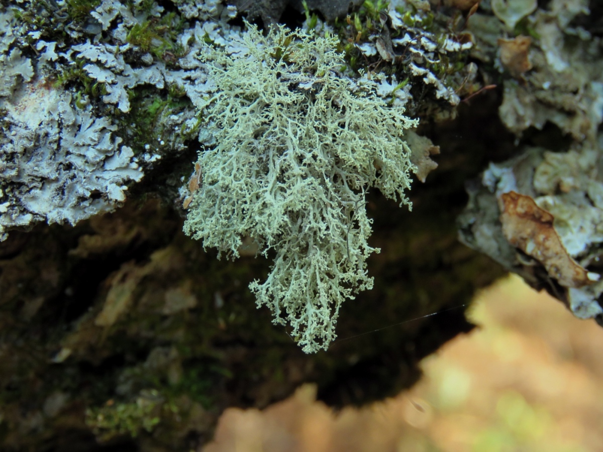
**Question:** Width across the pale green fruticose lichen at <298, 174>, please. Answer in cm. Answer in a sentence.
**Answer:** I'd say 3 cm.

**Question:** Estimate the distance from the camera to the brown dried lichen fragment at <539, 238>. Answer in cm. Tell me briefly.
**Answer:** 9 cm or so.

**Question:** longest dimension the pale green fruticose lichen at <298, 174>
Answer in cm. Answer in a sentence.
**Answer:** It comes to about 4 cm.

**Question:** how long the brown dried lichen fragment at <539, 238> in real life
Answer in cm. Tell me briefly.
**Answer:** Estimated 2 cm.

